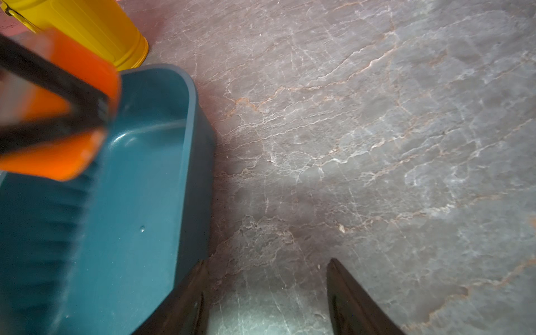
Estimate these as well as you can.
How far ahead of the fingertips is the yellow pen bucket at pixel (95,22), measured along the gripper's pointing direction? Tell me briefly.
20.5 centimetres or so.
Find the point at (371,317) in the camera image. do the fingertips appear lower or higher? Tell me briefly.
In the camera image, the fingertips appear higher than the point at (371,317).
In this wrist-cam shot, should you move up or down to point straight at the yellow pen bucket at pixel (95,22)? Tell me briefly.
Up, in the camera frame.
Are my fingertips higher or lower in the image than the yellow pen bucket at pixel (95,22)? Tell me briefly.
In the image, the fingertips appear lower than the yellow pen bucket at pixel (95,22).
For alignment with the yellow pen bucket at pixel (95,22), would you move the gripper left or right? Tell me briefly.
Should be left.
